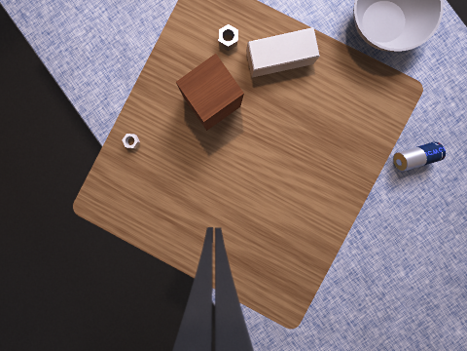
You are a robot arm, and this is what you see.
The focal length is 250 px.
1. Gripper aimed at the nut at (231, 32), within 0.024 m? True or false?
false
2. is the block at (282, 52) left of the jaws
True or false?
false
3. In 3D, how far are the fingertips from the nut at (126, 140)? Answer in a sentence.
The fingertips are 0.282 m from the nut at (126, 140).
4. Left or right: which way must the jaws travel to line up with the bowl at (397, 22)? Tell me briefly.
Right!
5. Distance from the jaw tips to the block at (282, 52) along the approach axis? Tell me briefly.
Around 0.284 m forward.
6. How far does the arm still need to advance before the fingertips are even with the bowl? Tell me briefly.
0.327 m along the approach axis.
